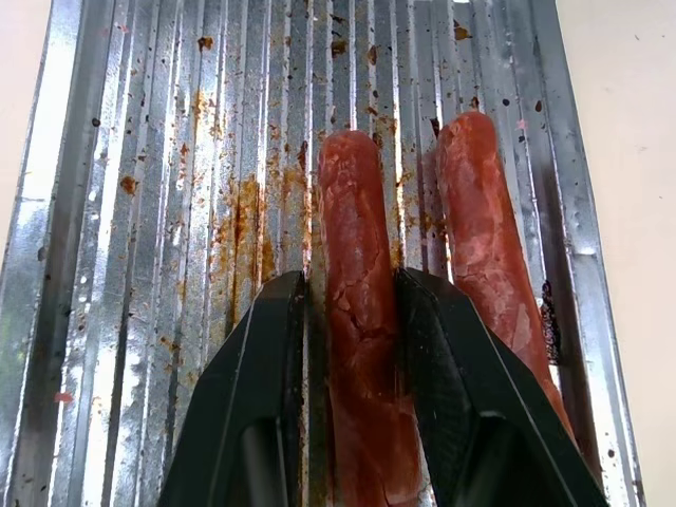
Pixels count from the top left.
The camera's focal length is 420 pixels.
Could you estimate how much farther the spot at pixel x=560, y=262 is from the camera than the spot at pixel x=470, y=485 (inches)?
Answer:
~1.8 in
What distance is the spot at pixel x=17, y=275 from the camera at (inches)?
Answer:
~3.7 in
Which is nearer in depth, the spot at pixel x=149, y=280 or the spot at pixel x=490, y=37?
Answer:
the spot at pixel x=149, y=280
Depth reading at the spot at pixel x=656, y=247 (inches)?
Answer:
~4.8 in
